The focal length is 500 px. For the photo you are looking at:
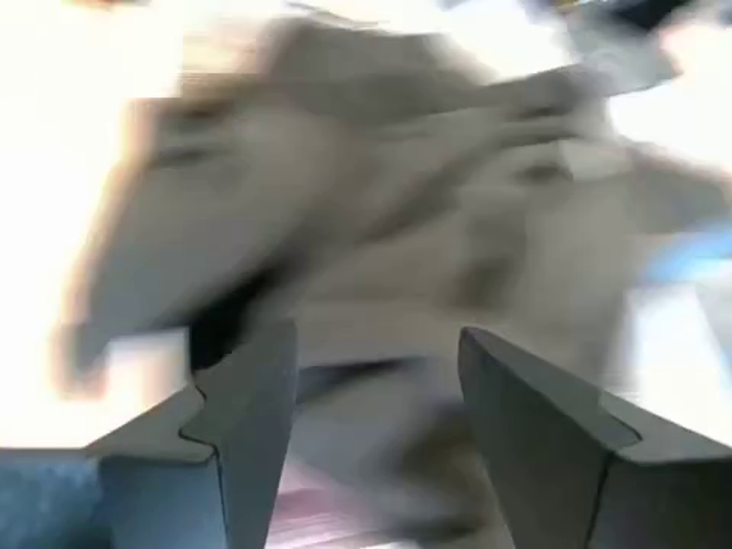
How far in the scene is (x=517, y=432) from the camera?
8.1 centimetres

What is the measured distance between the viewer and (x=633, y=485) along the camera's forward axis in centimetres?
5.6

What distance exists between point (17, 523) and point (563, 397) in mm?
68

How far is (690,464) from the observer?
50 millimetres

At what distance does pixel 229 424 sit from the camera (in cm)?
6.2

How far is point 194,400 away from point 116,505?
0.033 meters

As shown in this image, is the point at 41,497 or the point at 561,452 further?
the point at 561,452

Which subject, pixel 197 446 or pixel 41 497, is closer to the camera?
pixel 41 497

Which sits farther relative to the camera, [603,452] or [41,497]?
[603,452]

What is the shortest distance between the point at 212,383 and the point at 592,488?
5.3 centimetres

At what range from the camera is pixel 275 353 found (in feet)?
0.285

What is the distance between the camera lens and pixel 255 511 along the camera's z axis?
0.253 ft

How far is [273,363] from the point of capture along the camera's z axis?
0.084 meters

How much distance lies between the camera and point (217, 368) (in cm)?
7.8

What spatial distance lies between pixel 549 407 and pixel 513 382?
0.010 metres

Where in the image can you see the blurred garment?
(360,199)

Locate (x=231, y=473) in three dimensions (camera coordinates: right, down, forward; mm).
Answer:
(-18, 26, 63)

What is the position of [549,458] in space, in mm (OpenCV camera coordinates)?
(26, 26, 72)
